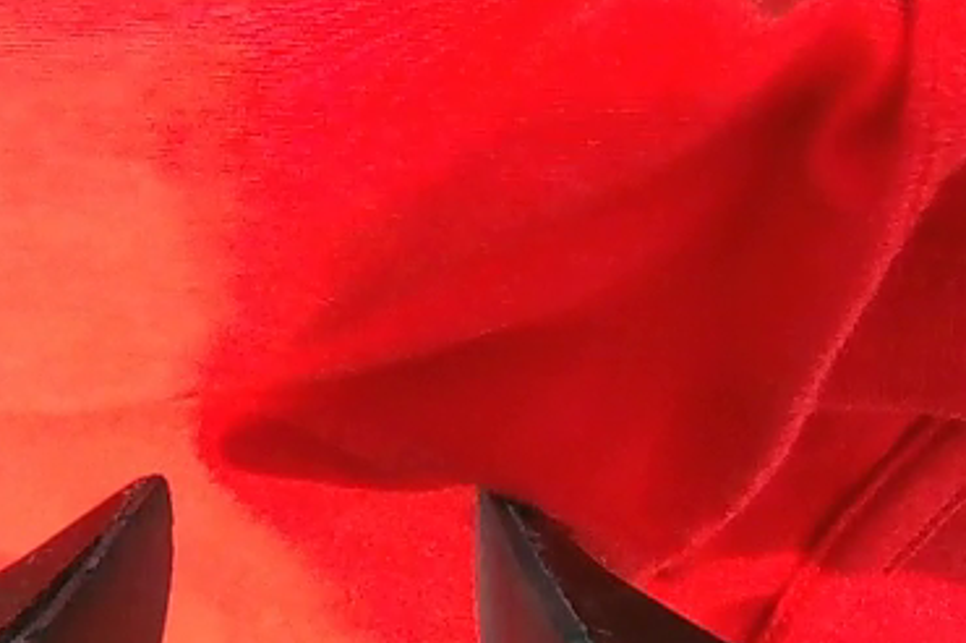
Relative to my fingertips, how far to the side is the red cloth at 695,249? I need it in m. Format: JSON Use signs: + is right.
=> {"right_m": 0.046}
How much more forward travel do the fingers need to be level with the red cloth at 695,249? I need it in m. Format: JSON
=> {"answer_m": 0.009}
